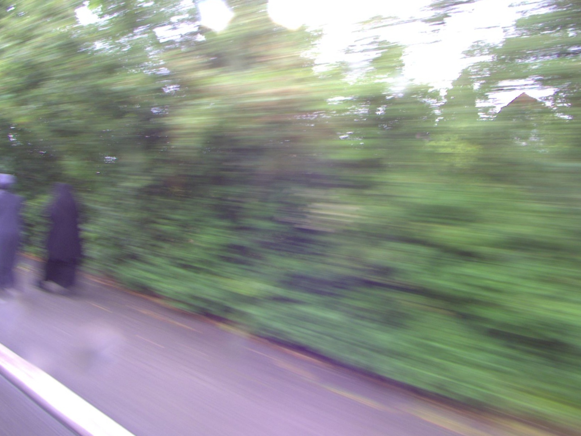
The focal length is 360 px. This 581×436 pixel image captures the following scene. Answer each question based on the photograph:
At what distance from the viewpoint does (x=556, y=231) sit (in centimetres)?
306

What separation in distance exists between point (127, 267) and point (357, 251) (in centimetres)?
430

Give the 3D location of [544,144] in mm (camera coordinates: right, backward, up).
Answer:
(2310, -3167, 639)

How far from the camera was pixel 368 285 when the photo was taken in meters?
3.73

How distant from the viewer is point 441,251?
358 centimetres

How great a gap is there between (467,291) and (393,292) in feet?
3.87

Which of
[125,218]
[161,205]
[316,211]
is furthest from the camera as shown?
[125,218]

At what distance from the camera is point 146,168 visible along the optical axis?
5.16 metres

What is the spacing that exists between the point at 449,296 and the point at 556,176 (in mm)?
1399

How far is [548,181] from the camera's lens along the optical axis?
3.15 m

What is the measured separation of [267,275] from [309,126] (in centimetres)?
215

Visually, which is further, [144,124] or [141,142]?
[144,124]

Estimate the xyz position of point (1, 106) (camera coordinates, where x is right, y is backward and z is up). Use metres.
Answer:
(-4.18, -5.44, 1.55)

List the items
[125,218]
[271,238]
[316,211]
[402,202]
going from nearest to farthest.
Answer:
[402,202] → [316,211] → [271,238] → [125,218]

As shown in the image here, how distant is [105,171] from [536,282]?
654cm

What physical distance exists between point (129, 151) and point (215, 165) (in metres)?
1.46

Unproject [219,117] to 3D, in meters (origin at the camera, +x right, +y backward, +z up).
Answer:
(-0.70, -3.66, 0.97)

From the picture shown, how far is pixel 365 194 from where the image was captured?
13.0 ft

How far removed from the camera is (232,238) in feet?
15.8

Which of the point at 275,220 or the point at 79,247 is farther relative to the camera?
the point at 79,247

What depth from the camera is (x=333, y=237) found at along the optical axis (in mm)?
3884

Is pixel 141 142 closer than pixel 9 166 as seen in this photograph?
Yes

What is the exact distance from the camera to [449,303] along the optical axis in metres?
3.61
